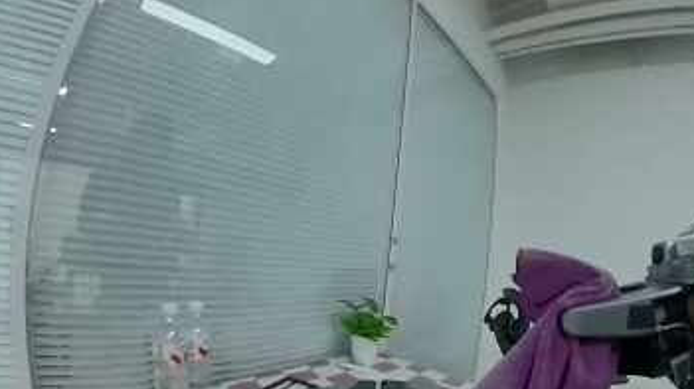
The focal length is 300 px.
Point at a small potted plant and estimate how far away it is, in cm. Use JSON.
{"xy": [366, 322], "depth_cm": 96.5}
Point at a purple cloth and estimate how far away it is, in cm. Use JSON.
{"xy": [560, 376], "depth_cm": 20.6}
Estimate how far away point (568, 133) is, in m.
1.82
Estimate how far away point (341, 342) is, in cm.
101.2
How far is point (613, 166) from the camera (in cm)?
161.9
